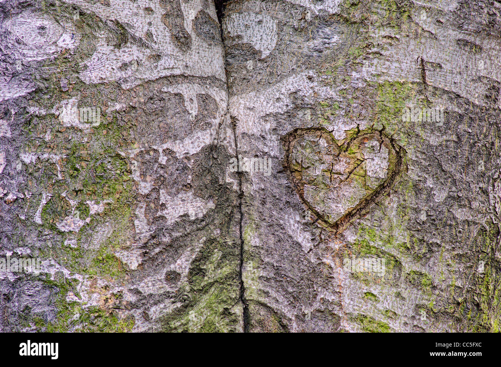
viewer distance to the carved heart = 45.1 cm
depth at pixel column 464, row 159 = 44.3 cm
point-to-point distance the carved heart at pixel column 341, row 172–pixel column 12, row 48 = 38.7 cm
